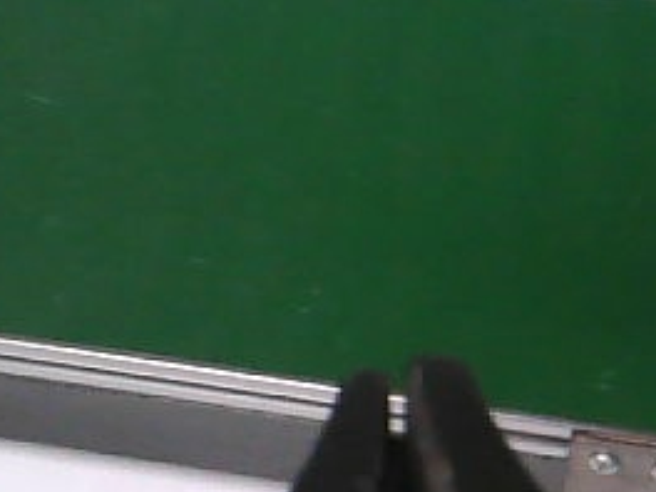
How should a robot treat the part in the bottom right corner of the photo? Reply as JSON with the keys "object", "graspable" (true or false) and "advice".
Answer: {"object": "metal plate with screws", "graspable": false, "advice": "It looks fixed in place, so do not try to pick it up, and keep the gripper from bumping it."}
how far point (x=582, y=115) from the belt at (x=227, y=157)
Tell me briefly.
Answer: About 10.5 centimetres apart.
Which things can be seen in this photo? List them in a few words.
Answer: green flat surface, metal rail, screwed-on plate, black gripper fingers
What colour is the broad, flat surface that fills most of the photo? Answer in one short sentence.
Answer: The broad, flat surface is green.
